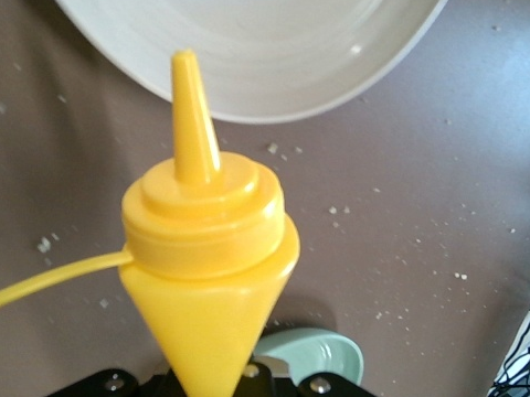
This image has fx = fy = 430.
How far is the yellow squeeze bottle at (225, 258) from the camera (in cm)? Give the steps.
Physical span ≈ 4.1 cm
Opposite edges: (124, 223), (286, 280)
Span in the image = √((286 − 124)² + (280 − 223)²) = 172 px
Depth = focal length × physical span ÷ span in the image = 430 × 4.1 ÷ 172 = 10.2 cm
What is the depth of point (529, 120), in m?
0.368
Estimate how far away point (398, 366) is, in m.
0.474
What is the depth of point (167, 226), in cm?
9.5
